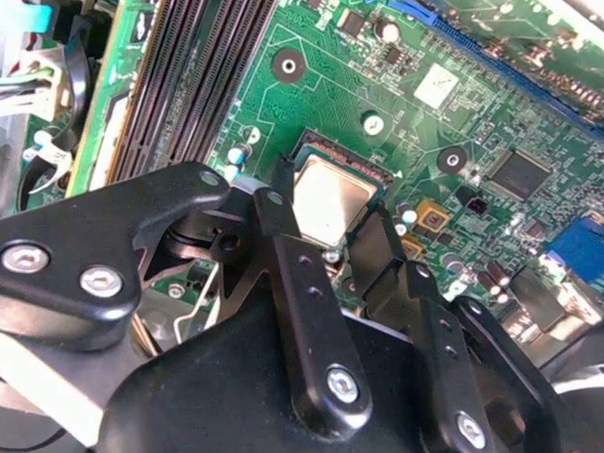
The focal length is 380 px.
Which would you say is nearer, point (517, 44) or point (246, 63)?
point (517, 44)

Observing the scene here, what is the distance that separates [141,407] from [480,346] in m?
0.10

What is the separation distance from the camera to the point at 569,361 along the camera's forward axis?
0.458 ft

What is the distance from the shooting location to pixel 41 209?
0.228ft

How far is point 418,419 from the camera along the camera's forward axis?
7.3cm

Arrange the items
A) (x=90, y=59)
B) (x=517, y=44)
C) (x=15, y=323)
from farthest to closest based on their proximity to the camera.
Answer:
1. (x=90, y=59)
2. (x=517, y=44)
3. (x=15, y=323)

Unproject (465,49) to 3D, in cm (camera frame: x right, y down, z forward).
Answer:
(5.7, -6.1, 12.9)

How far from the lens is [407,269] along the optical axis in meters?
0.12

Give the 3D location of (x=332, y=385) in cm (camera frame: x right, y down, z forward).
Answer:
(0.5, 2.6, 6.2)

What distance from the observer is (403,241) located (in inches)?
6.51

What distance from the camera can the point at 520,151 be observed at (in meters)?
0.15

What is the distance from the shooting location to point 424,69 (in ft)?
0.45

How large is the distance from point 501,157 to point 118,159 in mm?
154

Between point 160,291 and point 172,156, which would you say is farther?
point 160,291

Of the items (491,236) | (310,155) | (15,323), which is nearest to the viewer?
(15,323)

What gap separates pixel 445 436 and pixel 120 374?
0.06 metres

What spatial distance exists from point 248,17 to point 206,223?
71 mm

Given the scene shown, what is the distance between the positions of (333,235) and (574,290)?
118 mm

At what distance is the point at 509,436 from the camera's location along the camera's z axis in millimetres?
94

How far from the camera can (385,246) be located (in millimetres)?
133

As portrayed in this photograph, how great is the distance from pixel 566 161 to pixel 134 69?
0.17m

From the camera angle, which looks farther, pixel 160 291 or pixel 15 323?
pixel 160 291

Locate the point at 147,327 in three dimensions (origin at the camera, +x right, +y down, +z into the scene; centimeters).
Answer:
(-8.6, 5.6, 21.0)
